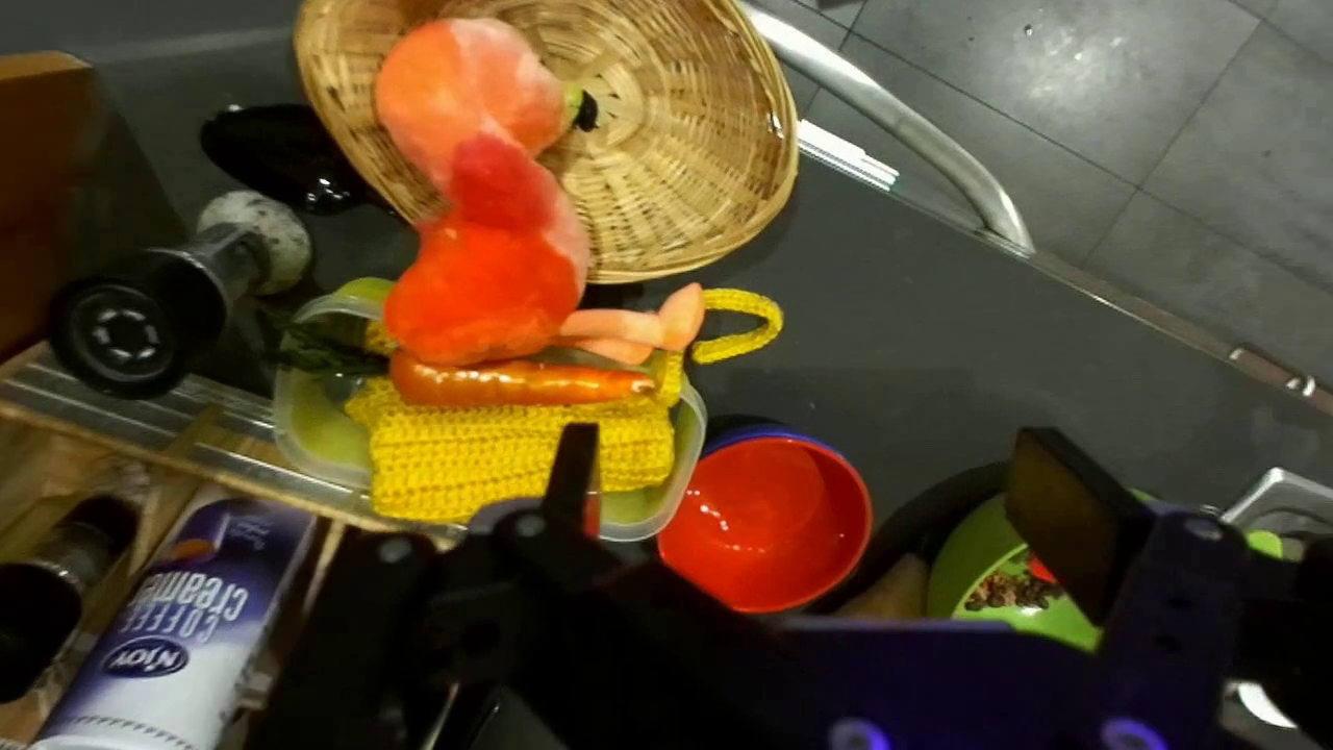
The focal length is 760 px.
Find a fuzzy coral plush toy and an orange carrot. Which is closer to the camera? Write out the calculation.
Fuzzy coral plush toy: at (474, 107), depth ≈ 34.8 cm
Orange carrot: at (506, 383), depth ≈ 39.4 cm
Depths: 34.8 < 39.4
Answer: fuzzy coral plush toy
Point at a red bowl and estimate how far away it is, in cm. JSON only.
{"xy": [765, 534], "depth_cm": 55.1}
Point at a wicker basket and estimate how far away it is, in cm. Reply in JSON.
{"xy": [678, 178], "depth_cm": 42.1}
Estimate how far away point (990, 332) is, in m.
0.497
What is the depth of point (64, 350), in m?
0.326
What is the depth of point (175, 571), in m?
0.415
